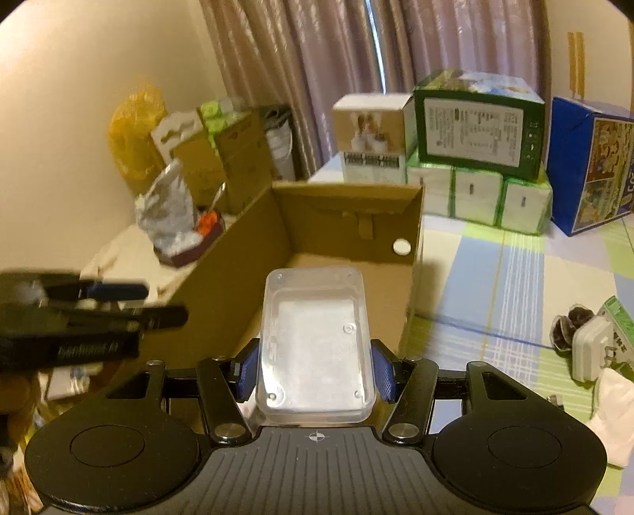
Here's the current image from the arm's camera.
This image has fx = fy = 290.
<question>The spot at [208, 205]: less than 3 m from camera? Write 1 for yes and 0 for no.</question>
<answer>1</answer>
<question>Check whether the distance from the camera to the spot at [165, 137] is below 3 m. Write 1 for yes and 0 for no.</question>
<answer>1</answer>
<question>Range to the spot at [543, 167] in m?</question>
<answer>It's about 0.392 m away.</answer>
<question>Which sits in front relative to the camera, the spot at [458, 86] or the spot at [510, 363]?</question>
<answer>The closer one is the spot at [510, 363].</answer>
